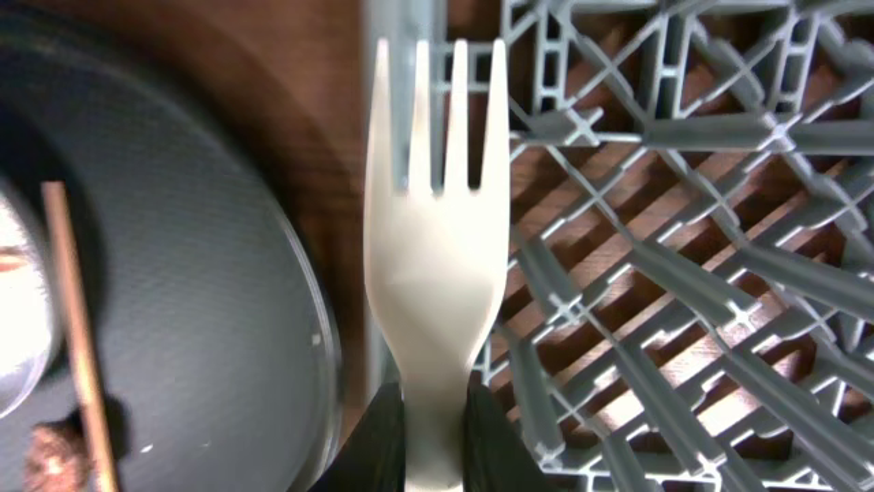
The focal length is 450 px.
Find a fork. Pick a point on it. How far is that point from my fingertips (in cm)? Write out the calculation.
Where the fingertips would meet: at (432, 408), depth: about 9.5 cm
Fork: at (434, 230), depth: about 9.0 cm
Ahead = object depth - fingertip depth = 9.0 - 9.5 = -0.5 cm
Right of the fingertips: about 0.1 cm
Down from the fingertips: about -3.8 cm
Total distance = sqrt(ahead^2 + right^2 + down^2) = sqrt((-0.5)^2 + 0.1^2 + (-3.8)^2) = 3.8 cm
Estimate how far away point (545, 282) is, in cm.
14.8
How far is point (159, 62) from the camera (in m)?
0.215
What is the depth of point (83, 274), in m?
0.243
